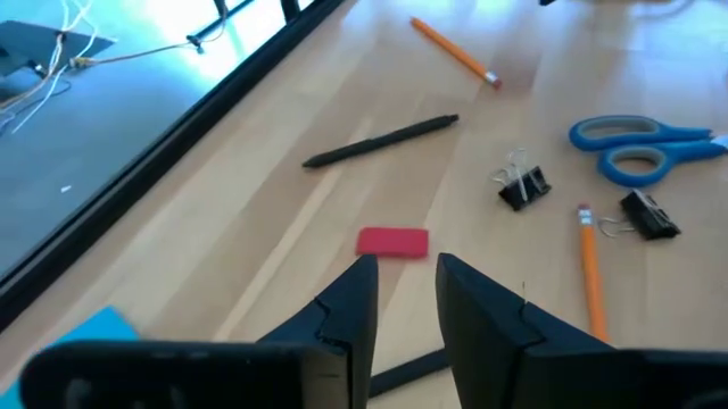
The end-effector-frame vertical offset from the gripper line to the black pen at [400, 372] comes out to 0.095 m down.
The gripper's remaining advance to be level with the black pen at [400, 372] is 0.059 m.
